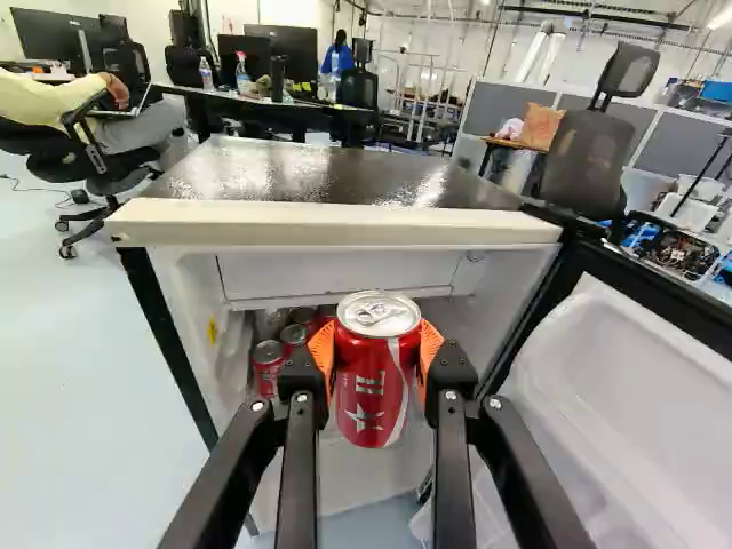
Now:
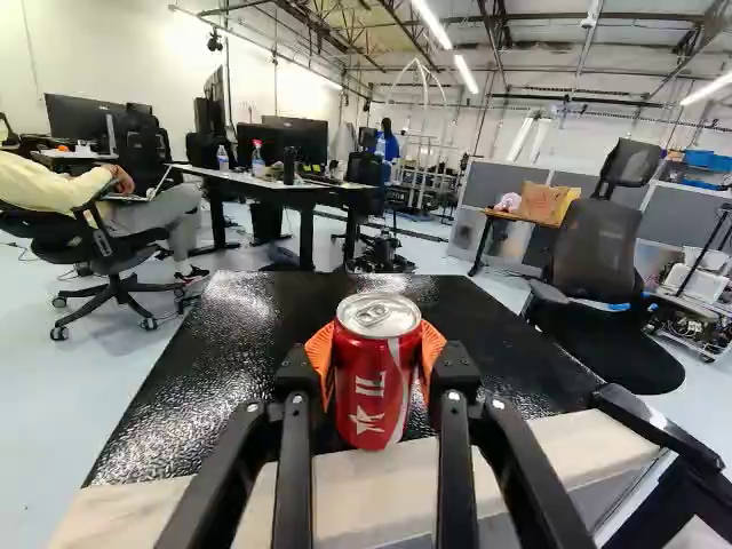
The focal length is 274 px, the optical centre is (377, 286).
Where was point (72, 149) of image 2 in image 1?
[48, 71]
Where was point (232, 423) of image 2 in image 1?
on the gripper
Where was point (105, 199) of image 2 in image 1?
[94, 114]
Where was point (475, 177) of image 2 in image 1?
[477, 100]
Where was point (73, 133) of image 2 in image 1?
[47, 53]
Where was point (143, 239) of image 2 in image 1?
[134, 160]
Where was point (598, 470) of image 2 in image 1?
[504, 229]
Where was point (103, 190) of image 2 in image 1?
[94, 98]
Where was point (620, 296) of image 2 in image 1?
[603, 212]
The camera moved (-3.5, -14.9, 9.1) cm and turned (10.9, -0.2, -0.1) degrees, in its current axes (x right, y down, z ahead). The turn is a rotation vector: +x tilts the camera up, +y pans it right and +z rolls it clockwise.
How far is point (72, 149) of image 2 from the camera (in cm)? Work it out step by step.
In image 1: (48, 71)
Lens distortion: too large to triangulate
Depth by eye ~ 231.6 cm
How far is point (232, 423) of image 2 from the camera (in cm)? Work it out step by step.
In image 1: it moves with the camera, so can't triangulate
Depth by eye ~ 11.5 cm
